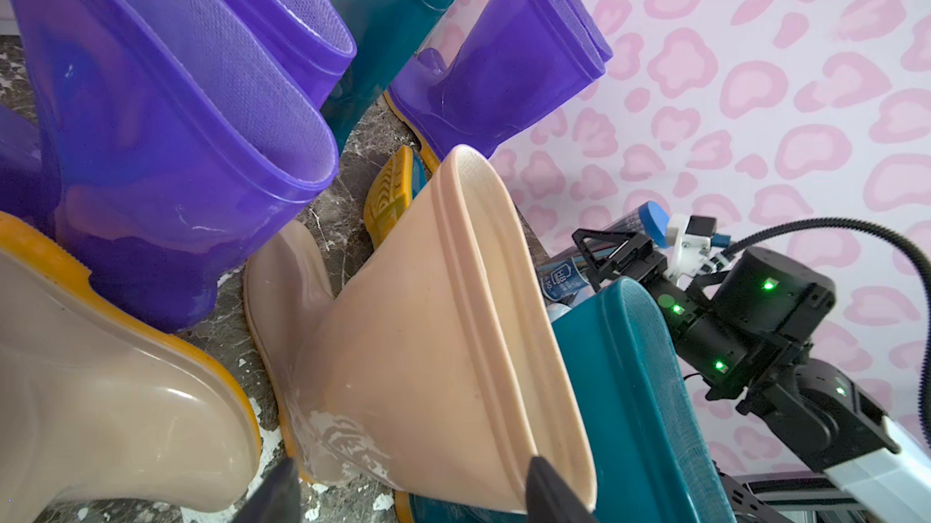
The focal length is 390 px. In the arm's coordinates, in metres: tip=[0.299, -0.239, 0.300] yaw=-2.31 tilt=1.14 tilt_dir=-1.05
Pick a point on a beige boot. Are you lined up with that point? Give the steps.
Beige boot: pixel (408, 343)
Spot straight below the gripper: (213, 512)
Error right in the image: about 0.046 m
Error up in the image: about 0.067 m
Image right, in the arm's axes = (cos(yaw), sin(yaw)) = (cos(-2.31), sin(-2.31)) = (-0.674, -0.739)
Image up, in the arm's axes = (-sin(yaw), cos(yaw)) = (0.739, -0.674)
Move = error right * image right + error up * image up = 0.046 * (-0.674, -0.739) + 0.067 * (0.739, -0.674) = (0.019, -0.079) m
Goal = tip + move = (0.299, -0.239) + (0.019, -0.079) = (0.318, -0.318) m
Length of the move = sqrt(0.019^2 + (-0.079)^2) = 0.081 m
Lined up (within 0.02 m)? 0.081 >= 0.02, so no
